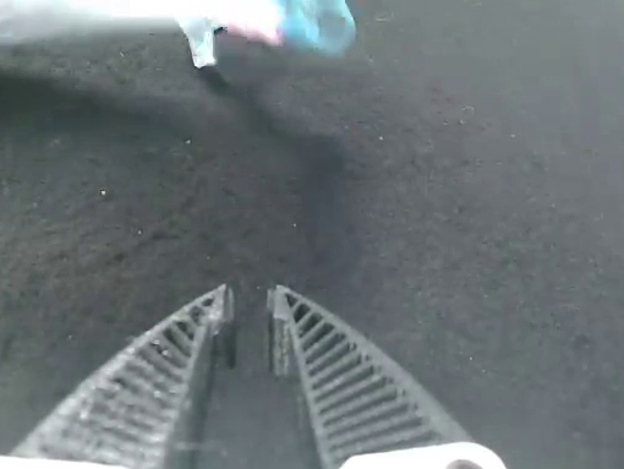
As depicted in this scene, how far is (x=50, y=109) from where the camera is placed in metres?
0.245

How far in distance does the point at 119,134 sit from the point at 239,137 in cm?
5.3

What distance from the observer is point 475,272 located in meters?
0.223

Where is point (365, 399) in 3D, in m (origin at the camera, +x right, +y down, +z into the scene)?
(0.009, 0.029, 0.099)

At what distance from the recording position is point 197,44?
259 millimetres

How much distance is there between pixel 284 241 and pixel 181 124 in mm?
77

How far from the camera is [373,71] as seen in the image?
28.5 centimetres

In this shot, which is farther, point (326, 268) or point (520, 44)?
point (520, 44)

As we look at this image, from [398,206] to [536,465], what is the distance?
10.8 cm

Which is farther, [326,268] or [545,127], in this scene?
[545,127]

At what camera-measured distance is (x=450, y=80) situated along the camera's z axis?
0.947ft

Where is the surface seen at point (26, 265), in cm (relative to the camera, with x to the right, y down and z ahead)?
(-10.5, 1.1, 20.1)

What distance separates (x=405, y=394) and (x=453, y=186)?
16.3cm

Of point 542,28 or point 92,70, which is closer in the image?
point 92,70

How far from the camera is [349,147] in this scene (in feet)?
0.829

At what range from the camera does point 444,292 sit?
21.6cm

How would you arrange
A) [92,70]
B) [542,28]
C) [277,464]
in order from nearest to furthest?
[277,464] → [92,70] → [542,28]

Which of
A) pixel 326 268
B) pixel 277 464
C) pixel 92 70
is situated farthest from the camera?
pixel 92 70

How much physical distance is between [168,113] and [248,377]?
130 mm

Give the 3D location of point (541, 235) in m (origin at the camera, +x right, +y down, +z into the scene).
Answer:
(0.097, 0.000, 0.237)

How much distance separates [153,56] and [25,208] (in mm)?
103

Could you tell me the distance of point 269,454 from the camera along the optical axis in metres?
0.176

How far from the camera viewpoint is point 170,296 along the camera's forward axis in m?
0.201
